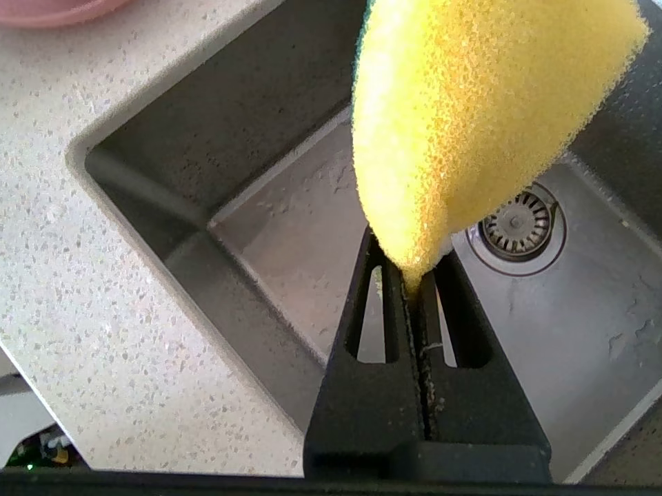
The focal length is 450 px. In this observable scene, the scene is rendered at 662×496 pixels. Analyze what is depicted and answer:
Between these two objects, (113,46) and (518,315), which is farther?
(518,315)

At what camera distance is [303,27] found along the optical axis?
0.38 meters

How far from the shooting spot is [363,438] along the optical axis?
70 millimetres

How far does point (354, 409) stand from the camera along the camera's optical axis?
0.243 ft

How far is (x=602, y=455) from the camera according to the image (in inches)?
17.47

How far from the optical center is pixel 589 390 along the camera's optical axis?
1.531 ft

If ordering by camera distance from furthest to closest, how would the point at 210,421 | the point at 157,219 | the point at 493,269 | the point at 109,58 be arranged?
the point at 493,269
the point at 157,219
the point at 109,58
the point at 210,421

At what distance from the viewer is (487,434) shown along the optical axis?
7.0 cm

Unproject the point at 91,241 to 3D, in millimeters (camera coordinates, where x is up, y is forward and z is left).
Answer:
(4, 303, 157)

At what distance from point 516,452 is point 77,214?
12.48 inches

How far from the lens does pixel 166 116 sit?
358 millimetres

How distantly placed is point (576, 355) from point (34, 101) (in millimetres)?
553

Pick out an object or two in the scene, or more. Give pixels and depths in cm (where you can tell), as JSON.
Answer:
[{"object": "drain strainer", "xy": [518, 224], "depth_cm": 51.7}, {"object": "yellow sponge", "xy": [471, 117]}, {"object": "steel sink", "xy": [609, 323], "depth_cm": 48.2}]

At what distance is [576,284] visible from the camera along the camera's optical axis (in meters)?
0.49

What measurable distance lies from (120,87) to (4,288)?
15.5cm

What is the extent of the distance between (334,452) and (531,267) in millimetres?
495

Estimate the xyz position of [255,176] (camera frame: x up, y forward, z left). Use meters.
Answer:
(0.083, 0.524, 0.087)

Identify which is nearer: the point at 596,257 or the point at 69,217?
the point at 69,217
